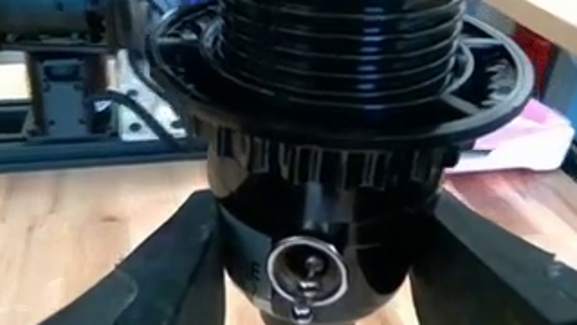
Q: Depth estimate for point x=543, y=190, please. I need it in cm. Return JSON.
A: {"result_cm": 40}
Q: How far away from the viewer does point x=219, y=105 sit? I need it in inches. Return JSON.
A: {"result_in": 3}
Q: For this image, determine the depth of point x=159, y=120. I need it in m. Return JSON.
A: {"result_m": 0.40}
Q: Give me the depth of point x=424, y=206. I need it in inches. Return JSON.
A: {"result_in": 4}
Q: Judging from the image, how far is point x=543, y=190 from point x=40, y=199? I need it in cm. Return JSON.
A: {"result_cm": 33}
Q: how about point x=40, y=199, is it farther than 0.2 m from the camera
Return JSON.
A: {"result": true}
